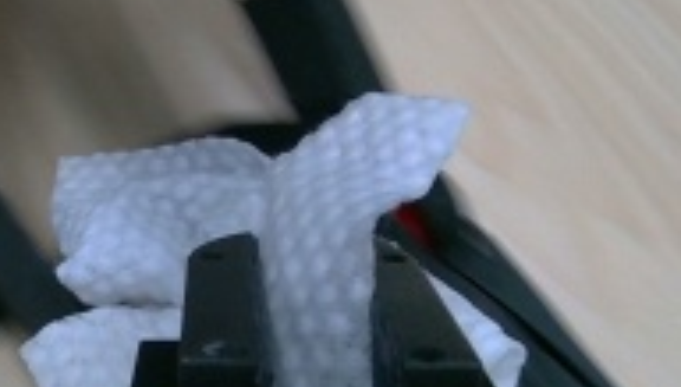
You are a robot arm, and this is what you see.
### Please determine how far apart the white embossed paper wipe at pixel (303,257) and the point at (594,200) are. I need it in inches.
5.0 in

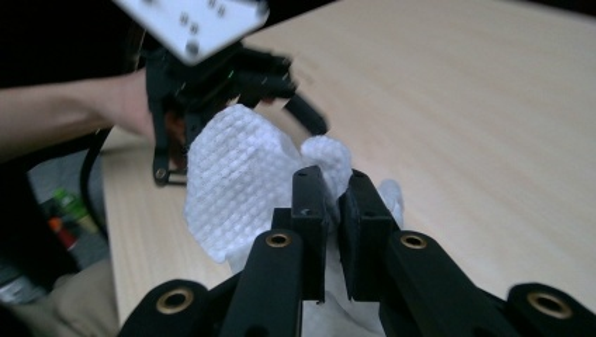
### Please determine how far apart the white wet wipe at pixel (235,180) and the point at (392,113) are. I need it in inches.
9.5 in

